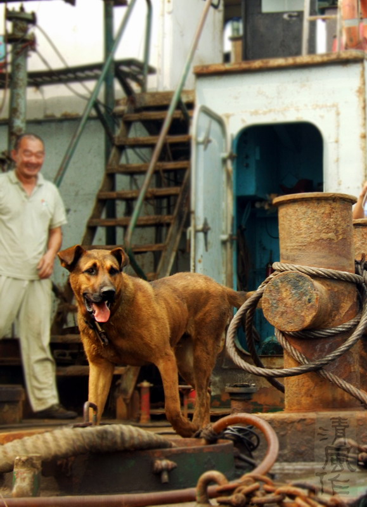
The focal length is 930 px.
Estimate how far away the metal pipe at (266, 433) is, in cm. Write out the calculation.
Edge pixels: (225, 416), (268, 472)
Real span ≈ 31.3 cm
Apparent span = √((268 - 225)² + (472 - 416)²) = 71 px
Depth = focal length × real span / apparent span = 930 × 31.3 / 71 = 410.0 cm
